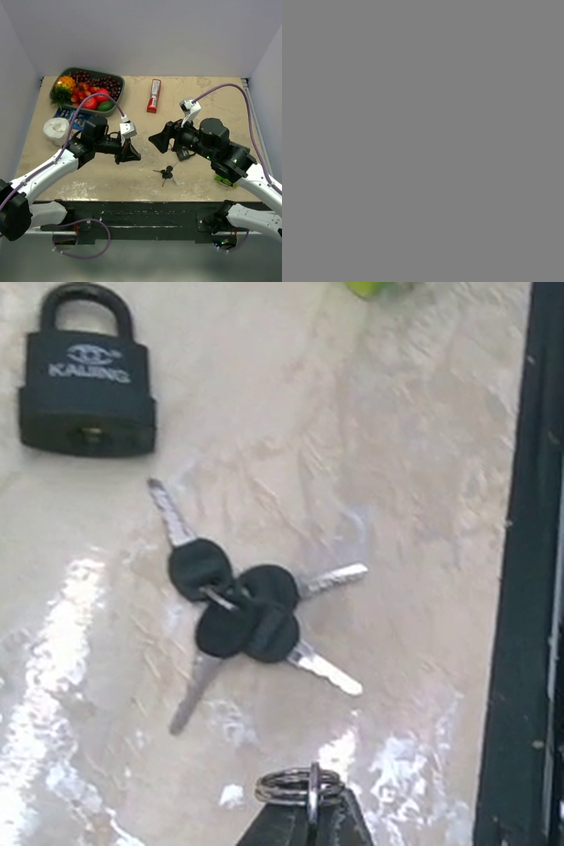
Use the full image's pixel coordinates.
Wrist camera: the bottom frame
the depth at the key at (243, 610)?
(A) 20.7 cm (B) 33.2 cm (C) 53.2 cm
B
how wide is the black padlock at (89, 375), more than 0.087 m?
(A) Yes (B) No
B
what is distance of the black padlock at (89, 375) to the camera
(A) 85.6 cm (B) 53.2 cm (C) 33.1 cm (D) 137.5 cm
C
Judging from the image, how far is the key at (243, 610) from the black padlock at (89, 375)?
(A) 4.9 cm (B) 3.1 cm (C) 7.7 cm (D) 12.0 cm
D
